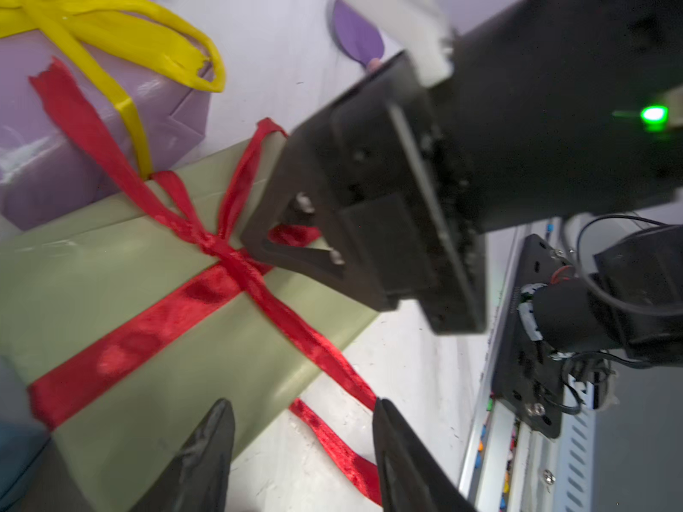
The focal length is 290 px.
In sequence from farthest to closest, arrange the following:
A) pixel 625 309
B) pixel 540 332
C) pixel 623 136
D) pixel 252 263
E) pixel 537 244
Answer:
pixel 537 244 > pixel 540 332 > pixel 625 309 > pixel 252 263 > pixel 623 136

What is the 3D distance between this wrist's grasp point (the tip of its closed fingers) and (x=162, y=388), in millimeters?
69

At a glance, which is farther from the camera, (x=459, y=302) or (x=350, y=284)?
(x=350, y=284)

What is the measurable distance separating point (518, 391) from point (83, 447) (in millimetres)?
315

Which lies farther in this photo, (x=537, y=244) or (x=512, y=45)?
(x=537, y=244)

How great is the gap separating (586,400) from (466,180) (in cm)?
35.9

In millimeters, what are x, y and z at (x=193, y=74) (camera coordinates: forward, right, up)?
(158, -87, 99)

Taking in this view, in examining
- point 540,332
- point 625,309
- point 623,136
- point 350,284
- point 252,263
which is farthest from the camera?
point 540,332

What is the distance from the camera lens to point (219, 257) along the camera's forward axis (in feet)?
0.463

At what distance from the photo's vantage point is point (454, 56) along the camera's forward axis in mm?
78

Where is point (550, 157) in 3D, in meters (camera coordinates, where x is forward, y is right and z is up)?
(0.072, 0.047, 0.021)

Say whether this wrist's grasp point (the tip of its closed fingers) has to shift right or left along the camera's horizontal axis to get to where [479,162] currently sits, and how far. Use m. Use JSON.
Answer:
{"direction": "right", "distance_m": 0.046}

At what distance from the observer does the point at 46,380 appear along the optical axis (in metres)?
0.098

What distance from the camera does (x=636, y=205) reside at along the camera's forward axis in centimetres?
7.6

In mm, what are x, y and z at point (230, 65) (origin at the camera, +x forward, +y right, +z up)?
(274, -112, 178)

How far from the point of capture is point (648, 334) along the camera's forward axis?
0.742ft

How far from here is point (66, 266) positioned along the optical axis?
11.1cm

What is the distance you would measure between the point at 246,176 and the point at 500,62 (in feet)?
0.426

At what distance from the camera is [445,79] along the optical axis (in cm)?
7.8

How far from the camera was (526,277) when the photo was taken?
34.2 centimetres

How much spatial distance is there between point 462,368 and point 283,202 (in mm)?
240

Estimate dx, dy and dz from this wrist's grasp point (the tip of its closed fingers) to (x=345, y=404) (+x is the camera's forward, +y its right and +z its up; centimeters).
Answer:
(12.0, 1.3, -5.3)

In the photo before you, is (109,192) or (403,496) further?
(109,192)

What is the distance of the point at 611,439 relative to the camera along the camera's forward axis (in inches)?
12.75

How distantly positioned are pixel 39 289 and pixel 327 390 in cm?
17.5

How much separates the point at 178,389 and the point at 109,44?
168mm

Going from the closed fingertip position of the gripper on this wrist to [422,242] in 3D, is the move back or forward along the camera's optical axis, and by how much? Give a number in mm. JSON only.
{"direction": "back", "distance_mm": 23}
